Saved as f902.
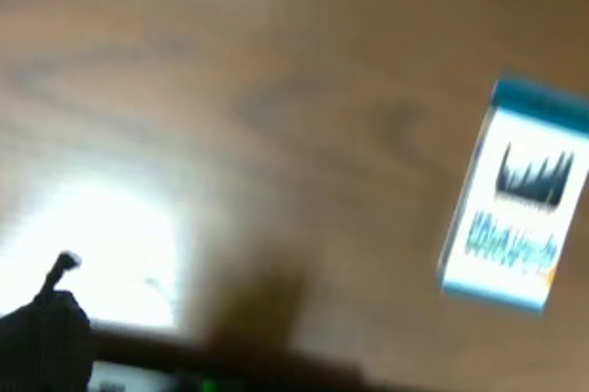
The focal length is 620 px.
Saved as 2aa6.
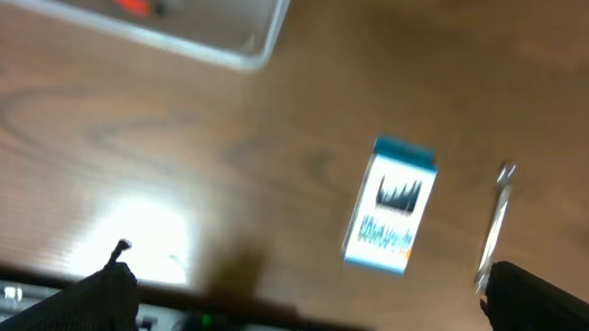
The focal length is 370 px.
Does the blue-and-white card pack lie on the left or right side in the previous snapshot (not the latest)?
right
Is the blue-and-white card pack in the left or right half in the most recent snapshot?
right
